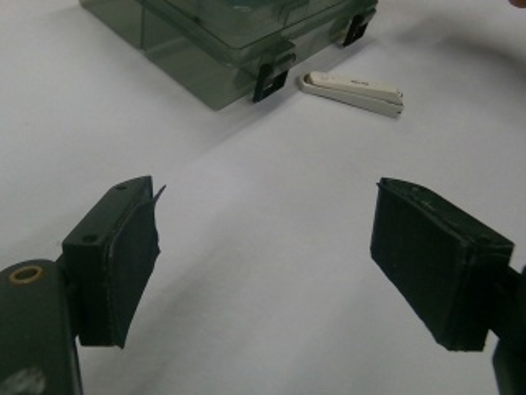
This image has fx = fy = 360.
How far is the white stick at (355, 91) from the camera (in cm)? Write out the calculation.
True size ≈ 7.2 cm
Endpoints: (301, 76), (404, 106)
Apparent size = sqrt((404 - 301)^2 + (106 - 76)^2) = 107 px
Distance = focal length * true size / apparent size = 360 * 7.2 / 107 = 24.2 cm
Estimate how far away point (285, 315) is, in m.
0.147
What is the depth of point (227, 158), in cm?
18.8
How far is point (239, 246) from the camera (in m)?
0.160
